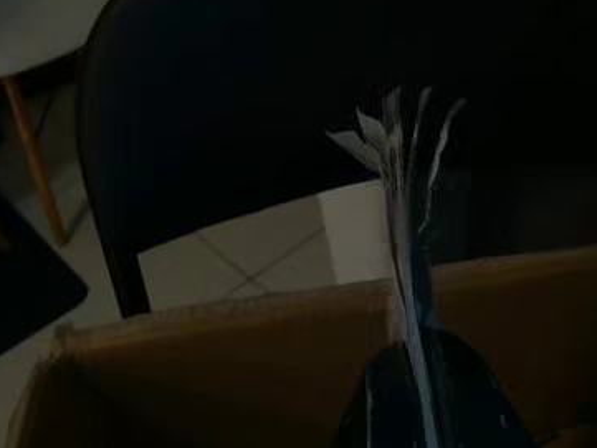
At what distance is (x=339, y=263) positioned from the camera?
818 millimetres

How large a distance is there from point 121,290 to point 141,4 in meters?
0.17

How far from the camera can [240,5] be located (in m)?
0.39

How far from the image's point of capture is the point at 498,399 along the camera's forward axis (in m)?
0.08

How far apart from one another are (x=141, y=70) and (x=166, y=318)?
0.15 meters

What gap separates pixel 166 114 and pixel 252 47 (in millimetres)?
63

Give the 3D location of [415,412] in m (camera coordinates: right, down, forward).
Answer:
(0.014, 0.023, 0.079)

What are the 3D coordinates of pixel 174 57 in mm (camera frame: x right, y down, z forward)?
(-70, -94, 397)

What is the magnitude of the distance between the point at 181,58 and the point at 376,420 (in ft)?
1.14

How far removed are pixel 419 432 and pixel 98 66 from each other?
0.37 m

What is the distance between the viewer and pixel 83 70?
411 millimetres

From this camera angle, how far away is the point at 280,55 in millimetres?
401

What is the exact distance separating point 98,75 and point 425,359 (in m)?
0.36

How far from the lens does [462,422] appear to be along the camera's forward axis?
0.08 metres

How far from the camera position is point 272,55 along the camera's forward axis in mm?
401

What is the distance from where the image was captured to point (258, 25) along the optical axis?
1.299 ft

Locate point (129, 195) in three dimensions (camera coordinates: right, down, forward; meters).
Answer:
(-0.099, -0.016, 0.411)

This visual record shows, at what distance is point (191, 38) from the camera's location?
39.6 centimetres
